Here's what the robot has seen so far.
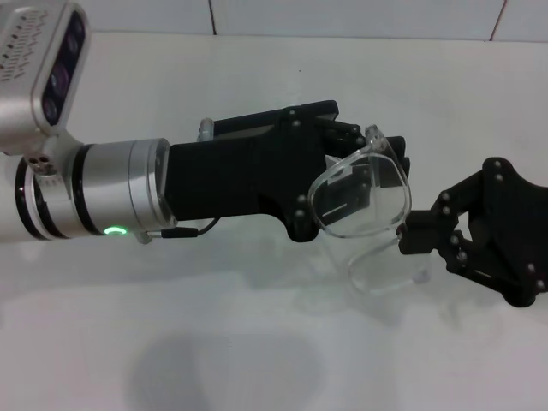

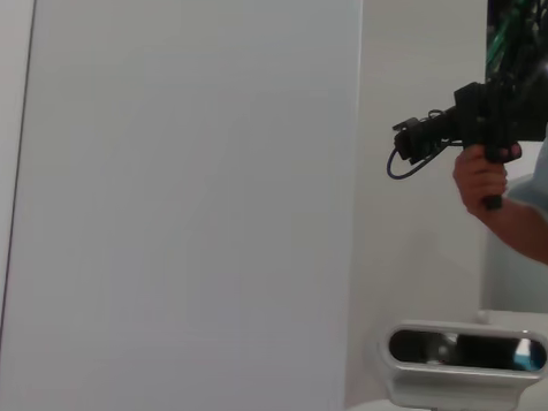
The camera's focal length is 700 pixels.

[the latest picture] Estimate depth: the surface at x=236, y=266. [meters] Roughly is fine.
0.8

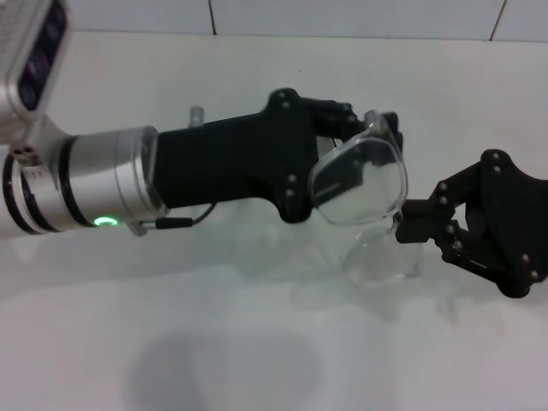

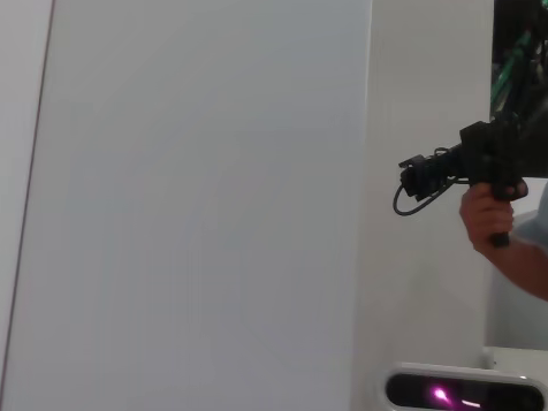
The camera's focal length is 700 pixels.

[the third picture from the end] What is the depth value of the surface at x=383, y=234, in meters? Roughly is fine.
1.8

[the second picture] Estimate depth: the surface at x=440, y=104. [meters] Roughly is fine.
1.9

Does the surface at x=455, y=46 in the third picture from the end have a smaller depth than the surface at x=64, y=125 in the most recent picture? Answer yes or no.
No.

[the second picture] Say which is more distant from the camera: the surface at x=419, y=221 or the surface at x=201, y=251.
surface at x=419, y=221

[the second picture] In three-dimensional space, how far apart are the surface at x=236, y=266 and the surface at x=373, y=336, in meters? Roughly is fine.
1.1

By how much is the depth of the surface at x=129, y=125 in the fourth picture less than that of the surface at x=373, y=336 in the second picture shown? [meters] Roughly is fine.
0.9

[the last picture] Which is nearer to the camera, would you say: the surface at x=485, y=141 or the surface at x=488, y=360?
surface at x=485, y=141

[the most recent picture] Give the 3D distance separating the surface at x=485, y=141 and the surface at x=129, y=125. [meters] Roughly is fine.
0.5

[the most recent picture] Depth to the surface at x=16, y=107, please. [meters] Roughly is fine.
0.8

